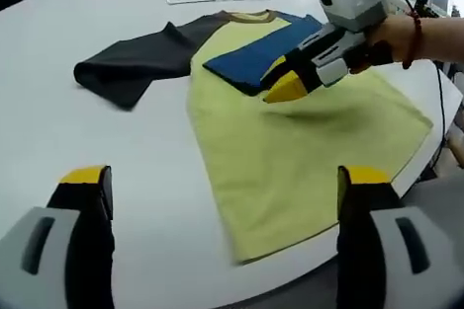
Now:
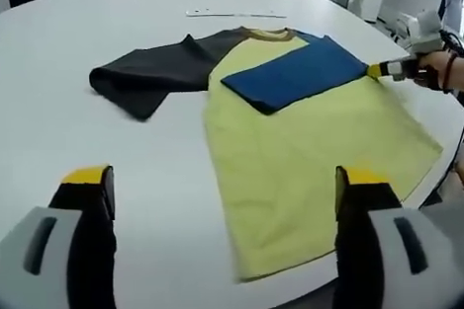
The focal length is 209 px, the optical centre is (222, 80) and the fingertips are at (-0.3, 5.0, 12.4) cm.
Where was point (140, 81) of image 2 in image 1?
[123, 72]
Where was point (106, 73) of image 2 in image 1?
[90, 67]
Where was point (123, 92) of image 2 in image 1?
[107, 84]
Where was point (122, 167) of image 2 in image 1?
[115, 161]
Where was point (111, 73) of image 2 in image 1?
[95, 66]
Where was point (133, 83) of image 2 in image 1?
[116, 74]
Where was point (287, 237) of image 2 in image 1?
[280, 217]
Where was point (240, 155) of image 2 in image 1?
[226, 137]
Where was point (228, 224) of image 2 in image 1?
[219, 208]
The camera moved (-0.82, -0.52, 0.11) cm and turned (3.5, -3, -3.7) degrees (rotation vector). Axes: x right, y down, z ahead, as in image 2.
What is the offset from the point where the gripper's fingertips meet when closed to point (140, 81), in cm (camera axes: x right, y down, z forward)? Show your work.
Same point in image 1: (123, 72)
Lens distortion: small
Corrected for the turn = (123, 72) rotated by (-3.5, 3, 3.7) degrees = (136, 79)
Shift in x = 136 - 140 = -4 px, too small to triangulate
Depth by eye ≈ 26.6 cm
Right of the camera ≈ -11.0 cm
Down from the camera ≈ 0.1 cm
Offset = (right, down, depth) - fingertips = (-11.0, 0.1, 26.6) - (-0.3, 5.0, 12.4) = (-10.7, -4.9, 14.2) cm
Would closing now pinch that exact spot? no
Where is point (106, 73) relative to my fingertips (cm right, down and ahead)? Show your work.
Same point in image 1: (90, 67)
Lens distortion: too large to triangulate
Depth by eye ≈ 25.7 cm
Right of the camera ≈ -16.0 cm
Down from the camera ≈ -1.0 cm
Offset = (right, down, depth) - fingertips = (-16.0, -1.0, 25.7) - (-0.3, 5.0, 12.4) = (-15.7, -6.0, 13.3) cm
Would closing now pinch that exact spot? no
